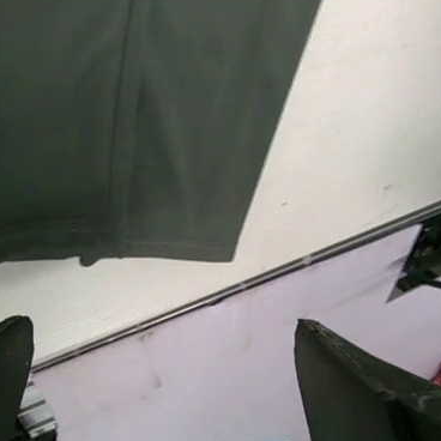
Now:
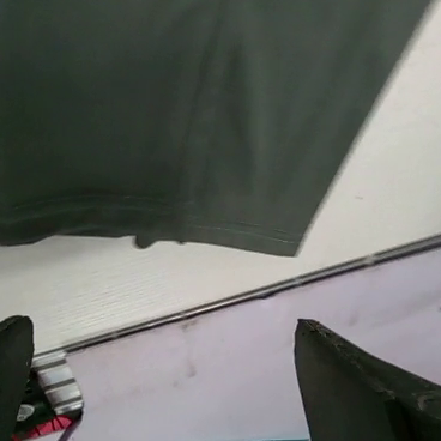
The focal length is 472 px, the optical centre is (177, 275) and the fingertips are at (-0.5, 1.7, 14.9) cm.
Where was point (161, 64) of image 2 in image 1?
[78, 103]
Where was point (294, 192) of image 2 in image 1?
[219, 202]
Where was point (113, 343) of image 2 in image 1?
[76, 360]
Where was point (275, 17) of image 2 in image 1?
[173, 52]
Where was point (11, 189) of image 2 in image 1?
out of view
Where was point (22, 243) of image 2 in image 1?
out of view
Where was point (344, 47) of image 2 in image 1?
[240, 73]
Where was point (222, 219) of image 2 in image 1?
[156, 233]
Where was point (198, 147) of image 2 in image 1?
[123, 171]
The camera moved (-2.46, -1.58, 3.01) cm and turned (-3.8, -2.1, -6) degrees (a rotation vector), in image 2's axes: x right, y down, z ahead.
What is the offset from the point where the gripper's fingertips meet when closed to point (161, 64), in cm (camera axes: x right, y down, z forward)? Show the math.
Match in image 1: (78, 103)
Lens distortion: small
With the camera's turn undone = (78, 103) rotated by (3.8, 2.1, 6) degrees = (114, 59)
Parallax in x = 114 − 161 = -47 px
Pixels from centre = 114 − 177 = -63 px
Depth = (focal length × move right − pixels from centre × move ahead) / parallax = (472 × (-2.46) − (-63) × 3.01) / (-47) = (-1161.12 − (-189.63)) / (-47) = -971.49 / (-47) = 20.7 cm
Right of the camera = (x − centre x) × depth / focal length = (161 − 177) × 20.7 / 472 = -0.7 cm
Down from the camera = (y − centre y) × depth / focal length = (64 − 275) × 20.7 / 472 = -9.3 cm
Offset = (right, down, depth) − fingertips = (-0.7, -9.3, 20.7) − (-0.5, 1.7, 14.9) = (-0.2, -11.0, 5.8) cm
Is that point where the fingertips would close? no
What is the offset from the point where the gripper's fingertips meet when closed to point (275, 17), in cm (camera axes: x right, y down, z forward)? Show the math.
Match in image 1: (173, 52)
Lens distortion: small
With the camera's turn undone = (173, 52) rotated by (3.8, 2.1, 6) degrees = (216, 14)
Parallax in x = 216 − 275 = -59 px
Pixels from centre = 216 − 177 = 39 px
Depth = (focal length × move right − pixels from centre × move ahead) / parallax = (472 × (-2.46) − 39 × 3.01) / (-59) = (-1161.12 − 117.39) / (-59) = -1278.51 / (-59) = 21.7 cm
Right of the camera = (x − centre x) × depth / focal length = (275 − 177) × 21.7 / 472 = 4.5 cm
Down from the camera = (y − centre y) × depth / focal length = (17 − 275) × 21.7 / 472 = -11.9 cm
Offset = (right, down, depth) − fingertips = (4.5, -11.9, 21.7) − (-0.5, 1.7, 14.9) = (5.0, -13.6, 6.8) cm
Is that point where the fingertips would close? no
